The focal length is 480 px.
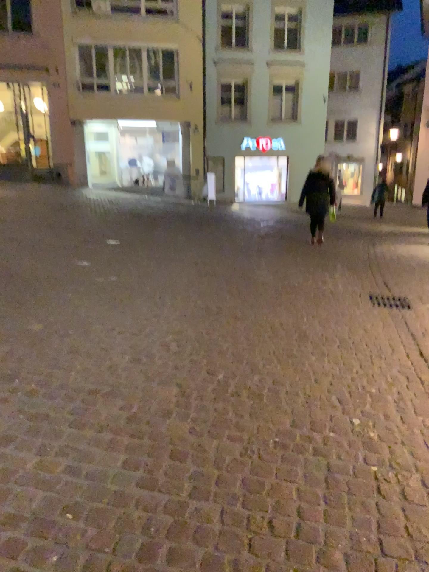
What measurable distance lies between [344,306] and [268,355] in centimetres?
148

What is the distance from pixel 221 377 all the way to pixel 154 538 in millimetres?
1318

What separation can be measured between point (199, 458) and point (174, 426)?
10.8 inches

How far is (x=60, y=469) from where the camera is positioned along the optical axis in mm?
1963

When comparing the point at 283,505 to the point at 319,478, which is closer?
the point at 283,505

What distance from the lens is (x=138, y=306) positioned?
4137mm

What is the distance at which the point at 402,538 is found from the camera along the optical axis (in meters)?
1.72

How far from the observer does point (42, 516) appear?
1717 mm

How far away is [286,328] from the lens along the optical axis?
3.81 metres

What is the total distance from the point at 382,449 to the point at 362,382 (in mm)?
752

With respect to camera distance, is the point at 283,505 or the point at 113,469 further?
the point at 113,469

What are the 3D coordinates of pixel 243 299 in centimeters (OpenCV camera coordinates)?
(29, 19, 453)

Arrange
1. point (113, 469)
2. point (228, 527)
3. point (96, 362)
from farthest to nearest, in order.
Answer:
1. point (96, 362)
2. point (113, 469)
3. point (228, 527)

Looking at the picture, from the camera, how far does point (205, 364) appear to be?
10.0ft

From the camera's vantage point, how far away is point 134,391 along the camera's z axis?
2658mm

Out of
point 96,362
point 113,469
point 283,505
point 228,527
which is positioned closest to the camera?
point 228,527

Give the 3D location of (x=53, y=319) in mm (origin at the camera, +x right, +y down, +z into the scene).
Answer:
(-1240, 308, 3693)

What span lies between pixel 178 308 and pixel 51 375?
5.05 feet

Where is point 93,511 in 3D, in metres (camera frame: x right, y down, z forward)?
(-0.44, 0.85, 1.75)

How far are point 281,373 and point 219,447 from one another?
3.05 ft

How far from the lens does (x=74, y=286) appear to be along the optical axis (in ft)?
15.2

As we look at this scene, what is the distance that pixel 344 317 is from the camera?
13.6 feet
